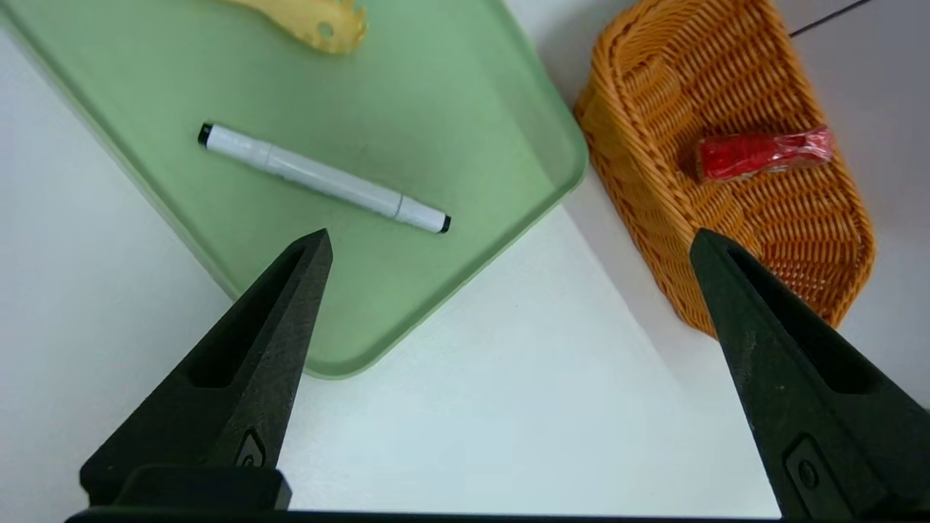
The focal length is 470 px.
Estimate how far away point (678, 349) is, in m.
0.416
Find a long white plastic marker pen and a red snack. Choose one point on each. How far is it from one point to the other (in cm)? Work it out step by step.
Long white plastic marker pen: pixel (253, 151), depth ≈ 26.2 cm
Red snack: pixel (741, 155), depth ≈ 36.9 cm
Offset in the image plane ≈ 33.6 cm
Depth offset = 36.9 - 26.2 = 10.7 cm
Distance = sqrt(offset in the image plane^2 + depth offset^2) = sqrt(33.6^2 + 10.7^2) = 35.3 cm
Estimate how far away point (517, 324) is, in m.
0.346
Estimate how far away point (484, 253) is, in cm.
33.6
